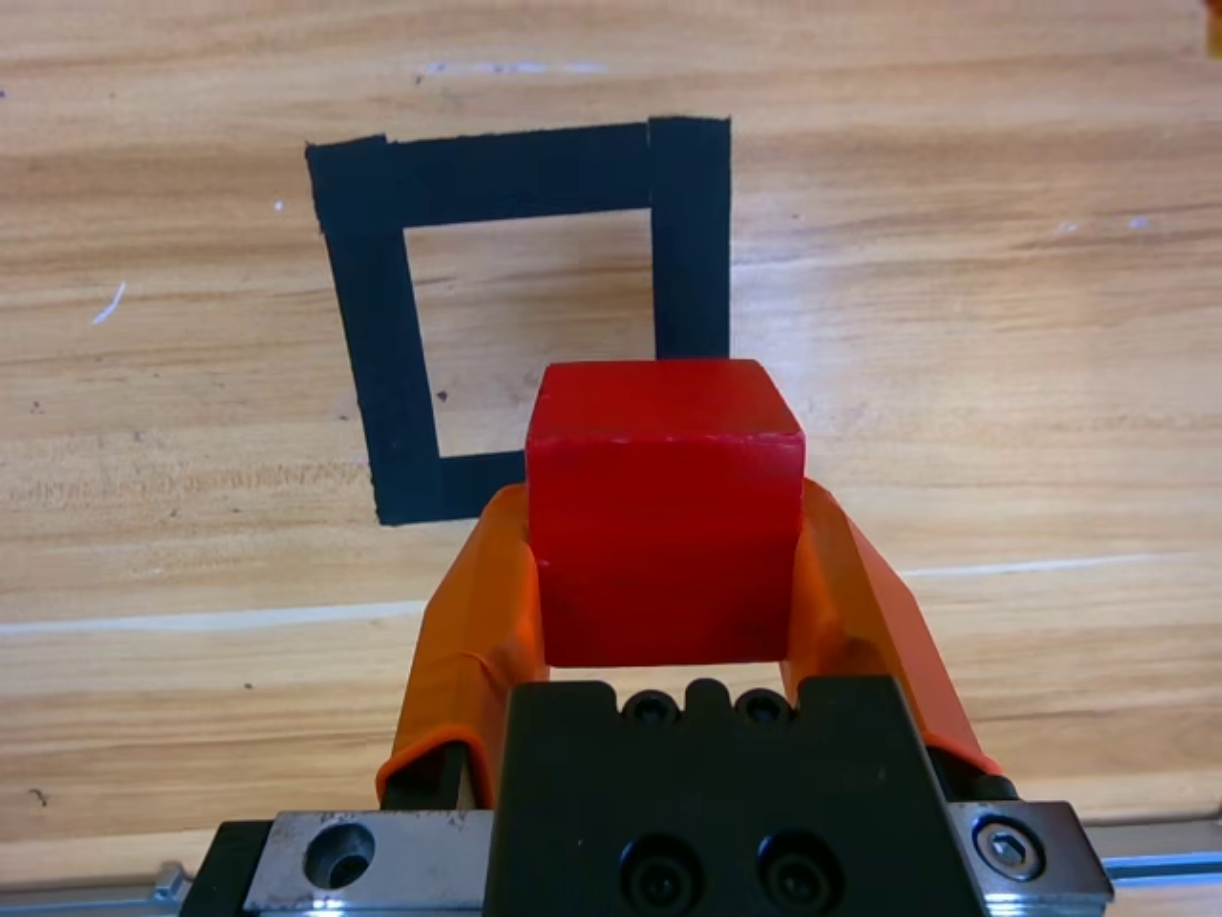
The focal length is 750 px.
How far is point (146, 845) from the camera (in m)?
0.270
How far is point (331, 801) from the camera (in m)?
0.263
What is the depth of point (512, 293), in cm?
19.5
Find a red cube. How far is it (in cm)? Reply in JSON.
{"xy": [663, 463], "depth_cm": 10.5}
